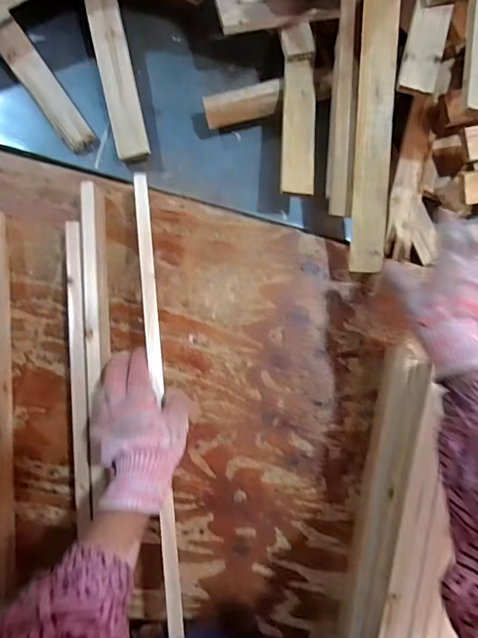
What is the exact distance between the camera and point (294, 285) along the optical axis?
0.549 meters

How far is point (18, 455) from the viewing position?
526 mm

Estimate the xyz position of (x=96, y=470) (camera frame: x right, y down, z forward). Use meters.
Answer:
(-0.157, 0.169, 0.494)

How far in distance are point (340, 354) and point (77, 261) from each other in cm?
34.0

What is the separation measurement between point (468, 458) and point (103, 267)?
452mm

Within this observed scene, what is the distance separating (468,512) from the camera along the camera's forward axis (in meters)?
0.340

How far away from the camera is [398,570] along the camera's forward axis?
1.481 feet

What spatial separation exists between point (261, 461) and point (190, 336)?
7.10 inches

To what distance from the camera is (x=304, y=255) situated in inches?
21.69

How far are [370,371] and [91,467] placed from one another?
35.3 cm

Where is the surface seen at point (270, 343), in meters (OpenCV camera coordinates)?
(0.043, 0.031, 0.543)

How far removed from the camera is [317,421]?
53.5cm

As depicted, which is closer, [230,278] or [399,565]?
[399,565]

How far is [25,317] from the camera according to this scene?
1.777ft

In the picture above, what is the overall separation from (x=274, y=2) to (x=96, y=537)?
24.61 inches

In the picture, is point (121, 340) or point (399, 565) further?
point (121, 340)

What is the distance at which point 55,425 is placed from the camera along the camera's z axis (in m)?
0.531

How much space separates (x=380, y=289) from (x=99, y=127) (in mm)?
429

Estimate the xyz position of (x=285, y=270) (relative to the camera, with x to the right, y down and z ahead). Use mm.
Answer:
(62, -64, 550)

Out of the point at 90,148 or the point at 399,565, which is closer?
the point at 399,565

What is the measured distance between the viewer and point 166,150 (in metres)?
0.578
